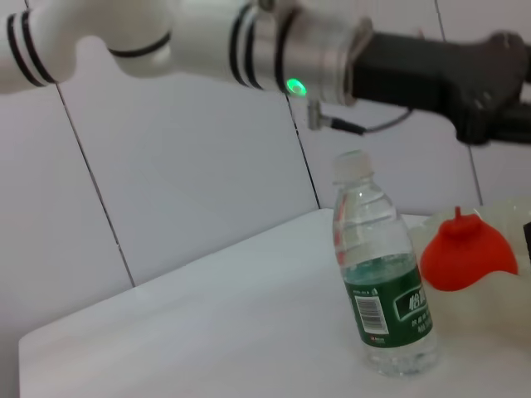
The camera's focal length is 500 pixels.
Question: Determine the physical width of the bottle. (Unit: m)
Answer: around 0.058 metres

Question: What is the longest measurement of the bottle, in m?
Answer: around 0.180 metres

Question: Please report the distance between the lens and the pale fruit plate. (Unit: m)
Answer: around 0.403 metres

